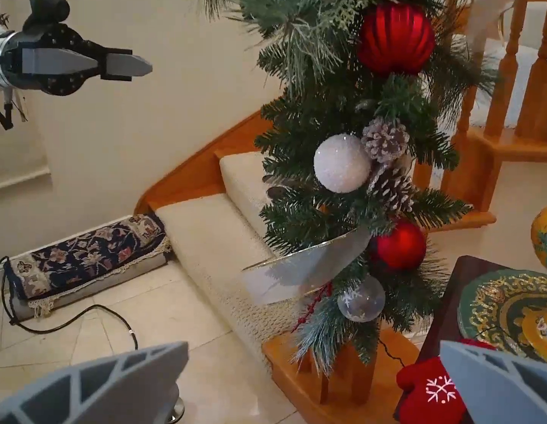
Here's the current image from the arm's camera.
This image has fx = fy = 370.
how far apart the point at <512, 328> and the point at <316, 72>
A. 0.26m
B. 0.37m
B.
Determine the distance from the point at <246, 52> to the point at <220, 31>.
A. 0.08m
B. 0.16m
B.
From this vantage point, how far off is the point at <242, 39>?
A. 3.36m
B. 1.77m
B.
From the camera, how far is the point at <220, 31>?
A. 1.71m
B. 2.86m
A.
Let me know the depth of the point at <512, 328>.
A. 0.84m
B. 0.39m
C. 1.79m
B.
